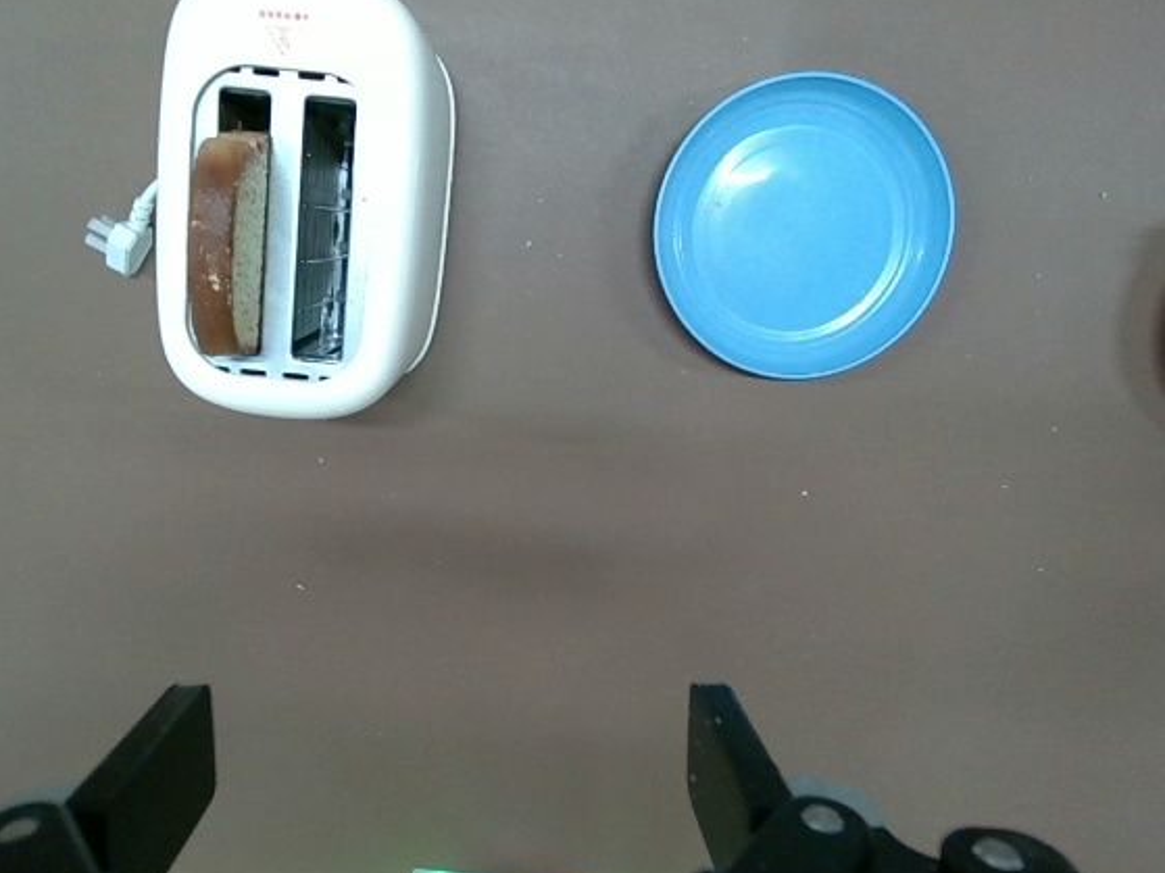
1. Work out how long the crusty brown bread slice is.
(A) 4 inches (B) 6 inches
A
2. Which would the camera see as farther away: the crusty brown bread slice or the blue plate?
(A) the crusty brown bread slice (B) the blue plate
B
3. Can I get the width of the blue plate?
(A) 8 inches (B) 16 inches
A
